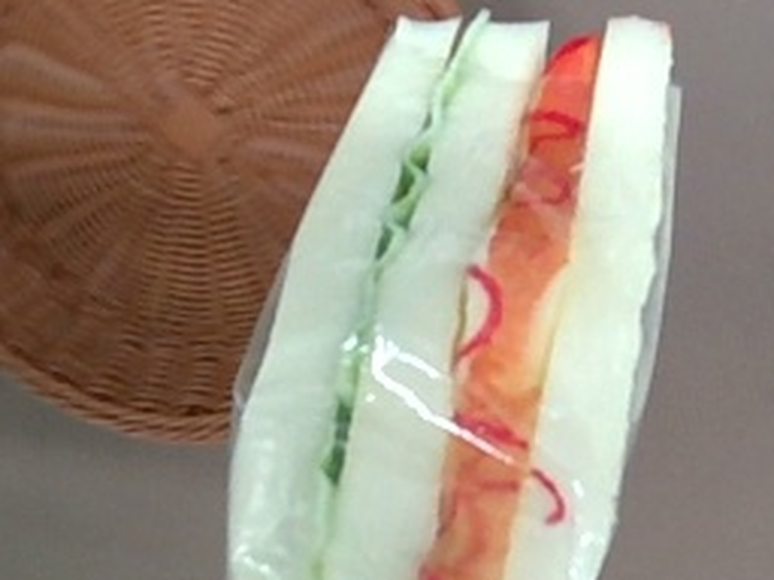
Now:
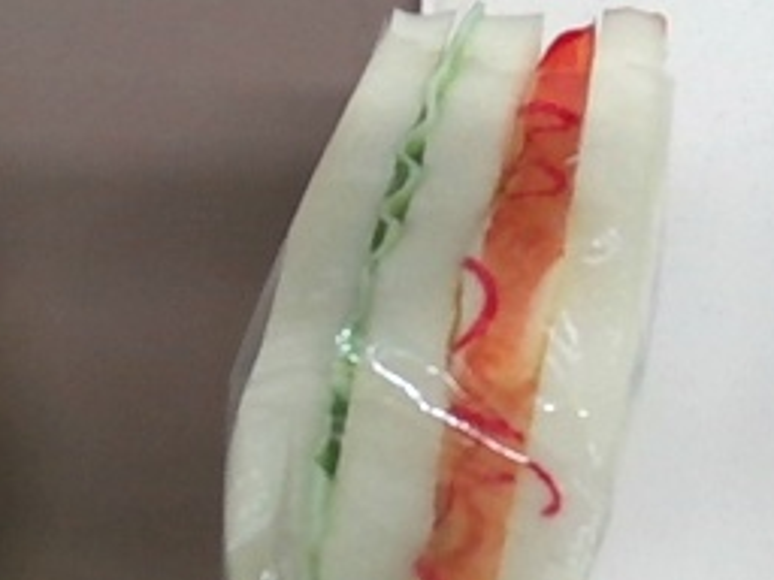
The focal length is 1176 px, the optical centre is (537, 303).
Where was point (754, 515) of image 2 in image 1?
out of view
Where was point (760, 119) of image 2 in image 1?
out of view
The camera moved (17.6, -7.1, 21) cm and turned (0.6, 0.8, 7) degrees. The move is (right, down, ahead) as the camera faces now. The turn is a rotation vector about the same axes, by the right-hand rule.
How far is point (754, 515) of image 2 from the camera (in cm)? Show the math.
In image 1: out of view, so can't triangulate
Estimated depth ≈ 35.6 cm
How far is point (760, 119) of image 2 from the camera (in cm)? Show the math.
In image 1: out of view, so can't triangulate
Estimated depth ≈ 32.6 cm
